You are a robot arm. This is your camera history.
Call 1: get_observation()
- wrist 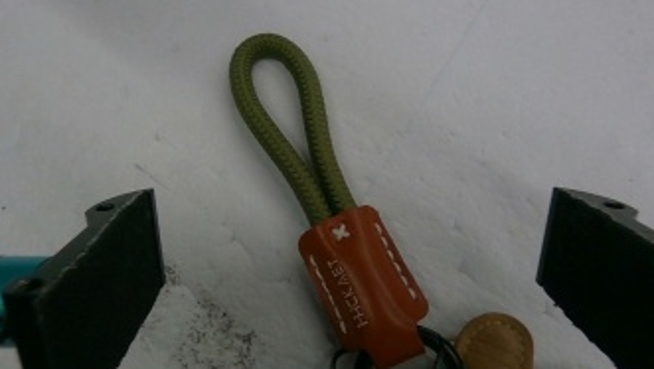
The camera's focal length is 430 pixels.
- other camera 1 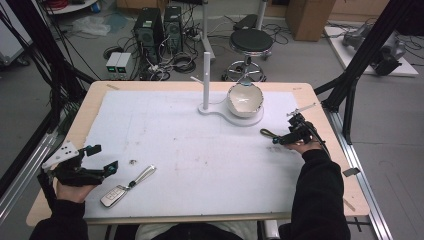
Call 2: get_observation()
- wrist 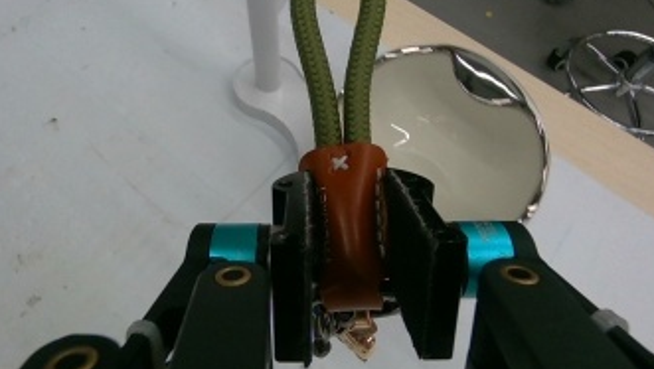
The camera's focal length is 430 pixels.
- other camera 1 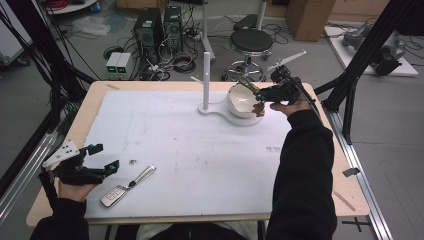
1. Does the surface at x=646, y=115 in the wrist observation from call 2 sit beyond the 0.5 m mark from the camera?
yes
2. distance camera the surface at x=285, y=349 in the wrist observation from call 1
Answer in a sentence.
The camera is separated from the surface at x=285, y=349 in the wrist observation from call 1 by 0.114 m.
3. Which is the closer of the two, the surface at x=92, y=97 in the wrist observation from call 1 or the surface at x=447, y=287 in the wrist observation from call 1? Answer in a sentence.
Between the surface at x=92, y=97 in the wrist observation from call 1 and the surface at x=447, y=287 in the wrist observation from call 1, the one more in the foreground is the surface at x=447, y=287 in the wrist observation from call 1.
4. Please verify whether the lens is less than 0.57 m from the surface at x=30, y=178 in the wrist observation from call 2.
yes
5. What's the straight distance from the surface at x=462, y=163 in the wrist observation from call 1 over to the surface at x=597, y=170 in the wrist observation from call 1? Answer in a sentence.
The actual distance between the surface at x=462, y=163 in the wrist observation from call 1 and the surface at x=597, y=170 in the wrist observation from call 1 is close to 0.037 m.
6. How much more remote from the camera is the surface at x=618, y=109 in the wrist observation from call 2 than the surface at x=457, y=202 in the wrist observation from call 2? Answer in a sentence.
Compared with the surface at x=457, y=202 in the wrist observation from call 2, the surface at x=618, y=109 in the wrist observation from call 2 is farther from the lens by 0.816 m.
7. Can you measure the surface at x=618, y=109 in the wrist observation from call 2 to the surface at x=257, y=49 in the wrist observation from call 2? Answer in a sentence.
Measured point to point, the surface at x=618, y=109 in the wrist observation from call 2 and the surface at x=257, y=49 in the wrist observation from call 2 are 1.098 m apart.
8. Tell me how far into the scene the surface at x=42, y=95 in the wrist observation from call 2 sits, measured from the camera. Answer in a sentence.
The estimated depth of the surface at x=42, y=95 in the wrist observation from call 2 from the camera is 0.344 m.
